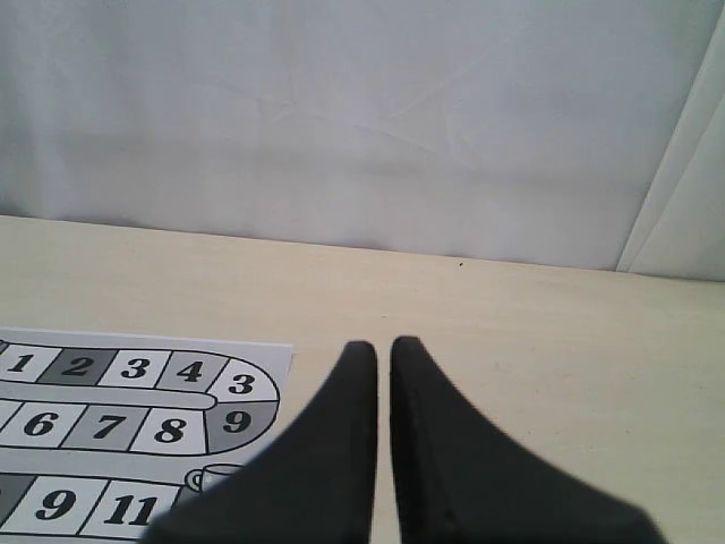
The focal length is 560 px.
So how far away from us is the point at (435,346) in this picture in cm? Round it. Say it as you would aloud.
Fifty-three centimetres.
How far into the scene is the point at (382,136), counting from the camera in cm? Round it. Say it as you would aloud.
Sixty-seven centimetres.
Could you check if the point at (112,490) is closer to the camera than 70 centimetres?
Yes.
